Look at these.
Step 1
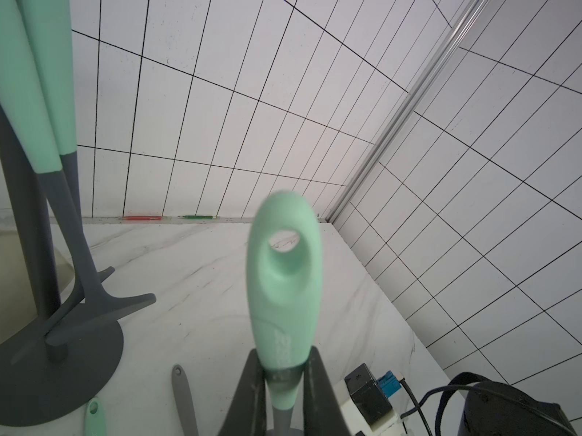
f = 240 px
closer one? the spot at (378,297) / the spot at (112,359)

The spot at (112,359).

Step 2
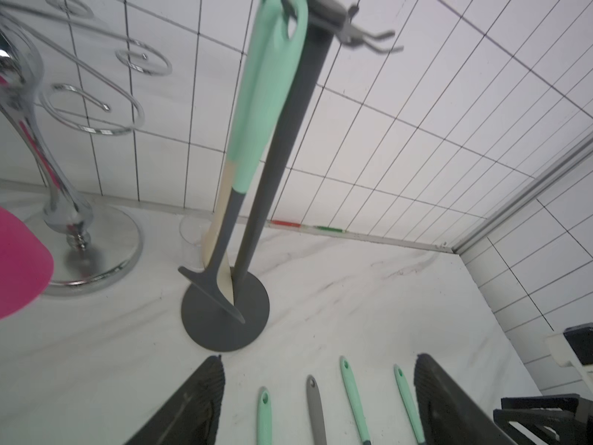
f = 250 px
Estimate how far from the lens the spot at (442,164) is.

About 0.552 meters.

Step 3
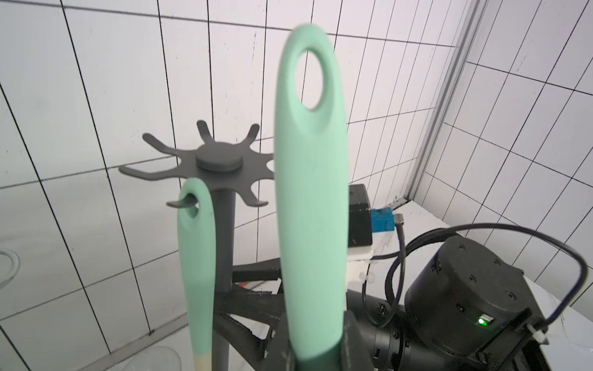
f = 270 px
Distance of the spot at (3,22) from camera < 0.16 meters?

No.

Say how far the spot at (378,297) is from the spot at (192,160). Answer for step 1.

About 0.604 meters.

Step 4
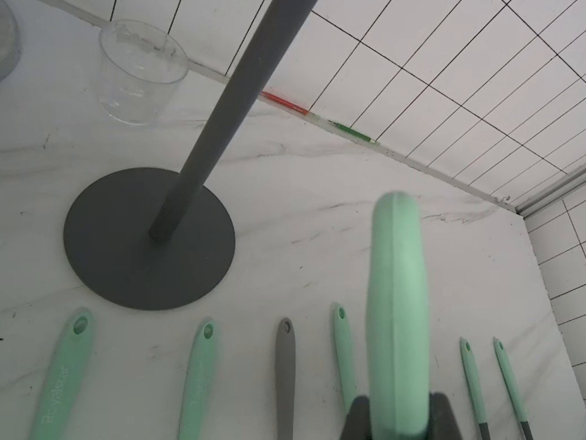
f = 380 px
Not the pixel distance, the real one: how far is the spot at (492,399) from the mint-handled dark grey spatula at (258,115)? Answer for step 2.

About 0.693 meters.

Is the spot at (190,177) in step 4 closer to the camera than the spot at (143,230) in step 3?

Yes.

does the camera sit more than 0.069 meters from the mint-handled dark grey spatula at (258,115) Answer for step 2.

Yes.

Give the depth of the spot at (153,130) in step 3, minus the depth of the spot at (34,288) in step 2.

0.107 meters.

